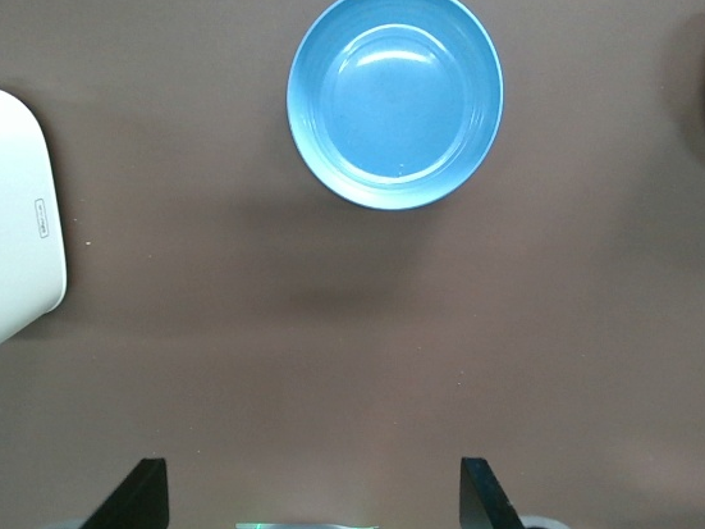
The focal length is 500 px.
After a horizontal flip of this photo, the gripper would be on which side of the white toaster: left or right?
left
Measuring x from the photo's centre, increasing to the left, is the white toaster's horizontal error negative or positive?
positive
